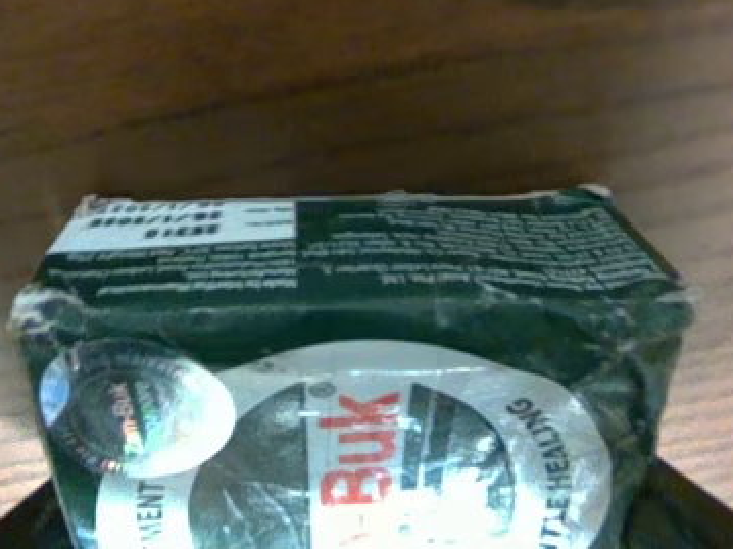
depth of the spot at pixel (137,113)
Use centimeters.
Looks like 7.2 cm.
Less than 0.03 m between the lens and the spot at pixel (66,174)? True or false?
false
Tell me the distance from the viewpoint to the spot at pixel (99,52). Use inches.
About 2.7 in from the camera.
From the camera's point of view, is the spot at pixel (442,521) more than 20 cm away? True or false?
false
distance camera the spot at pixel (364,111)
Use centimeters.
Maybe 7.5 cm.
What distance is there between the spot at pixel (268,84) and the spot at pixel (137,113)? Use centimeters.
Roughly 1.5 cm in a straight line.
